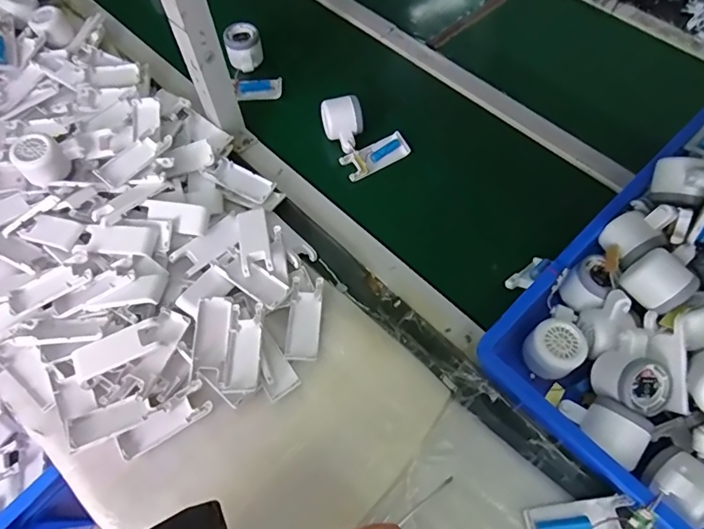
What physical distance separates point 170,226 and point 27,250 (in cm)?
19.3

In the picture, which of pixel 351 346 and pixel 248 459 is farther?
pixel 351 346

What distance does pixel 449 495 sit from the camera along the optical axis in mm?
497

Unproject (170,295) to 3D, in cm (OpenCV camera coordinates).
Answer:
(-21.8, 3.7, 57.7)

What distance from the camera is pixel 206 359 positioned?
547 millimetres

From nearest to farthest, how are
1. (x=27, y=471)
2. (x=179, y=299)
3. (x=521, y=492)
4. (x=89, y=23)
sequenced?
(x=521, y=492) → (x=179, y=299) → (x=27, y=471) → (x=89, y=23)

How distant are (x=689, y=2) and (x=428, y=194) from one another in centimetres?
59.4

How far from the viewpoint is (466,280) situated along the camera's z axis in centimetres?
87.4

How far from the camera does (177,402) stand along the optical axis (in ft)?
1.779

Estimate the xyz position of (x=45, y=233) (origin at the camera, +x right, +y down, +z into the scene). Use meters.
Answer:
(-0.389, -0.039, 0.610)

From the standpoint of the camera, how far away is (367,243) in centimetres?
64.5

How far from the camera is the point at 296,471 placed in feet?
1.669

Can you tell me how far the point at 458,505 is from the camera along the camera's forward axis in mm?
493

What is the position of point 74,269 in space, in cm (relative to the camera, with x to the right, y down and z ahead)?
(-33.2, 0.6, 57.4)

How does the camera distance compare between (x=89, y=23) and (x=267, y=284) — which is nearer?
(x=267, y=284)

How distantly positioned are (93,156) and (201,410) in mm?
385

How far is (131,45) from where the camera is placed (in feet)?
2.778

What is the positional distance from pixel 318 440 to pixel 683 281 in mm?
418

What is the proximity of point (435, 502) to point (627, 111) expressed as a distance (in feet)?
2.295

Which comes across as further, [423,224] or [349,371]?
[423,224]

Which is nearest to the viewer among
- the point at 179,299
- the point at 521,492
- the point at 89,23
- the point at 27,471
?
the point at 521,492

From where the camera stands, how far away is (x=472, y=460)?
1.680 feet

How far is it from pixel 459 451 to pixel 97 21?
89.2 centimetres
